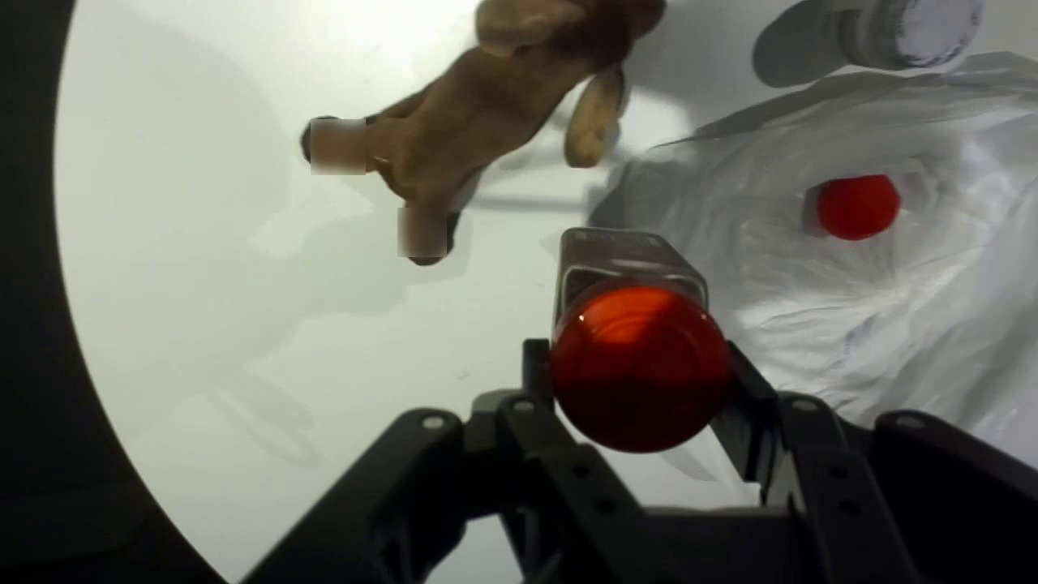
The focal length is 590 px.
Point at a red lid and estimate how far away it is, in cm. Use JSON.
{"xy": [639, 349], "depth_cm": 14.5}
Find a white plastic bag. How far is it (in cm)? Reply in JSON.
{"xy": [885, 323], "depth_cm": 43.2}
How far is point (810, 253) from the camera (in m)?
0.41
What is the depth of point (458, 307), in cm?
44.3
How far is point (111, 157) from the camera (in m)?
0.40
